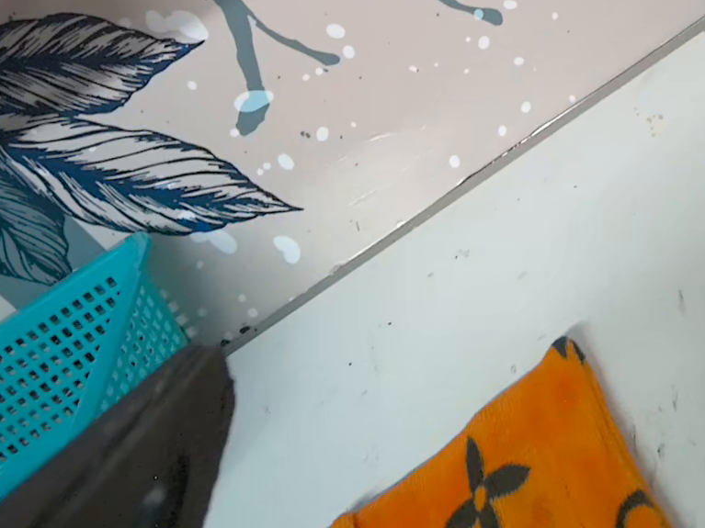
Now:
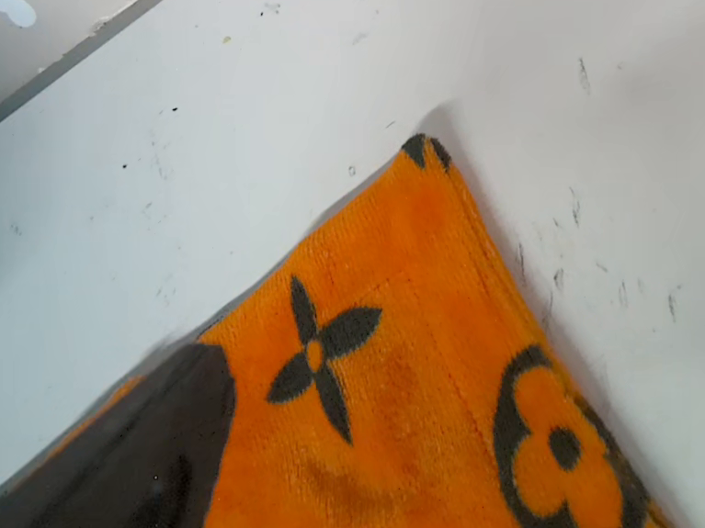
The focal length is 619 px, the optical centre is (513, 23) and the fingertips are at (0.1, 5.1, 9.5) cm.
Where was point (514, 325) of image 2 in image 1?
[626, 475]
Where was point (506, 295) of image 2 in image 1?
[622, 454]
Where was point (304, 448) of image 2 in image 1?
out of view
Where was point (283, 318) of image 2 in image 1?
[459, 471]
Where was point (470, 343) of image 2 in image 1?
[594, 492]
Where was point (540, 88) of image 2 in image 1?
[650, 311]
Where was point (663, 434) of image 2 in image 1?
out of view
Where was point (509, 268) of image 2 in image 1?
[625, 440]
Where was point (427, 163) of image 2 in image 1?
[568, 356]
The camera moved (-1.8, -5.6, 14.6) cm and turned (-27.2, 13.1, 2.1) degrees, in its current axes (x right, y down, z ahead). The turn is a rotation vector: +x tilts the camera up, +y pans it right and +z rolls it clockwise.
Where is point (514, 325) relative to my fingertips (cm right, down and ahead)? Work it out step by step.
In image 1: (626, 475)
Lens distortion: small
Corrected for the turn = (626, 475) rotated by (27.2, -13.1, -2.1) degrees = (482, 115)
Parallax in y = 115 - 325 = -210 px
Pixels from centre = 115 - 23 = 92 px
Depth = (focal length * move down - pixels from centre * move ahead) / parallax = (619 * (-5.6) - 92 * 14.6) / (-210) = (-3466.4 - 1343.2) / (-210) = -4809.6 / (-210) = 22.9 cm
Right of the camera ≈ 0.0 cm
Down from the camera ≈ 10.4 cm
From the fingertips = (right, down, depth) - fingertips = (0.0, 10.4, 22.9) - (0.1, 5.1, 9.5) = (-0.1, 5.3, 13.4) cm
If I closed now, would that point be between the fingertips? no
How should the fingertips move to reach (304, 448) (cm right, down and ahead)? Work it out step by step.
In image 1: out of view, so can't triangulate
Estimated depth ≈ 22.8 cm
Right of the camera ≈ -7.7 cm
Down from the camera ≈ 14.6 cm
From the fingertips = (right, down, depth) - fingertips = (-7.7, 14.6, 22.8) - (0.1, 5.1, 9.5) = (-7.8, 9.5, 13.3) cm
If I closed now, would that point be between the fingertips? no
